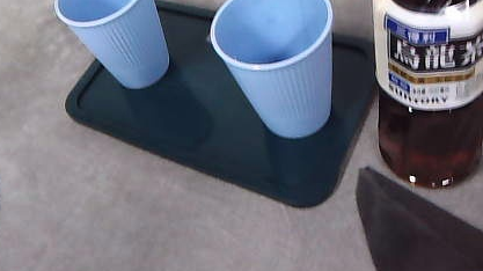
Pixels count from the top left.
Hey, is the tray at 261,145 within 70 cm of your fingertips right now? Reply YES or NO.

YES

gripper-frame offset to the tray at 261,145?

right by 6.7 cm, down by 14.2 cm and forward by 26.1 cm

